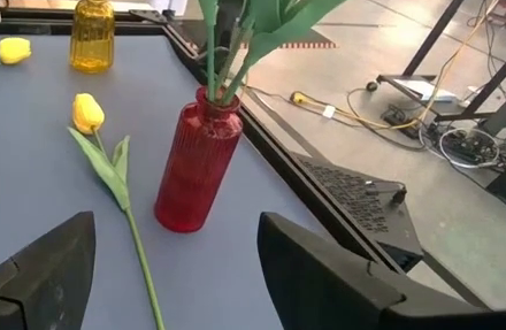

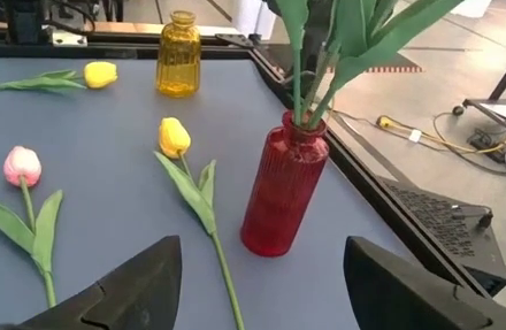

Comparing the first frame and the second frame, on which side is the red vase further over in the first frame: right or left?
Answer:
left
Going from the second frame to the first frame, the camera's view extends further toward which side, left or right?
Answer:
right
